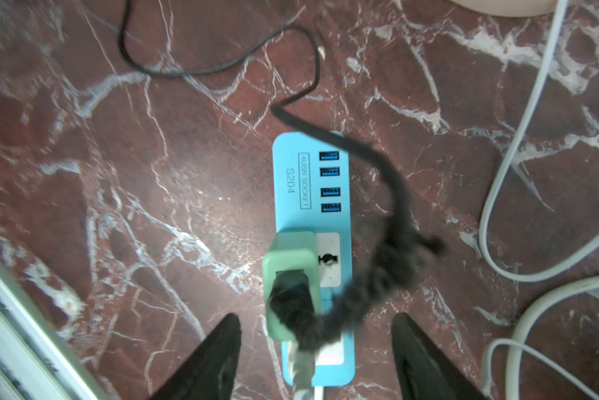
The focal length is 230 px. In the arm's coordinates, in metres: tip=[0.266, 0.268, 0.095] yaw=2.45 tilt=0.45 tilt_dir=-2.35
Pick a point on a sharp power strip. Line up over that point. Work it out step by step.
Sharp power strip: pixel (287, 214)
Spot straight below the gripper: (312, 262)
Error right in the image ≈ -0.017 m
Error up in the image ≈ 0.039 m
Image right, in the arm's axes = (cos(yaw), sin(yaw)) = (cos(2.45), sin(2.45)) = (-0.770, 0.638)
Image up, in the arm's axes = (-sin(yaw), cos(yaw)) = (-0.638, -0.770)
Move = error right · image right + error up · image up = -0.017 · (-0.770, 0.638) + 0.039 · (-0.638, -0.770) = (-0.012, -0.041) m
Goal = tip + move = (0.266, 0.268) + (-0.012, -0.041) = (0.254, 0.227) m
Distance to move = √((-0.012)² + (-0.041)²) = 0.043 m
Already lined up (within 0.02 m)? 0.043 ≥ 0.02, so no
